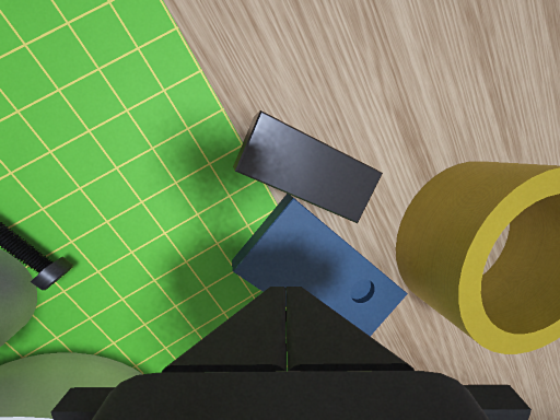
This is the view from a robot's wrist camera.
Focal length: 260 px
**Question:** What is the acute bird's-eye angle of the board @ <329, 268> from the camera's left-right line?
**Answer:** 41°

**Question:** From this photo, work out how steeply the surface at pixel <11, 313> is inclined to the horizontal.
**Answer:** 90°

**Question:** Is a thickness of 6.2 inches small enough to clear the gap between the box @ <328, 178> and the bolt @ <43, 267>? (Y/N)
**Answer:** N

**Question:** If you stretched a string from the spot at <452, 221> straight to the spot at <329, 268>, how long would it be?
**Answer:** 2.6 inches

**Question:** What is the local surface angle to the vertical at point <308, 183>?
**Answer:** 90°

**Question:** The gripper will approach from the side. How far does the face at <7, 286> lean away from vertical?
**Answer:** 0°

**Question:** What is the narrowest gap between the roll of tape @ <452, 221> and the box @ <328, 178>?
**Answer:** 1.7 inches

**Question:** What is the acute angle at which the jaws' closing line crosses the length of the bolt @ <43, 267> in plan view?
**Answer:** 52°

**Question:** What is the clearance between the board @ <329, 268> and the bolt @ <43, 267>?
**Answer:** 3.0 inches

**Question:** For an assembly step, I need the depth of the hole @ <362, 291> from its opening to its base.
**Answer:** 0.2 inches

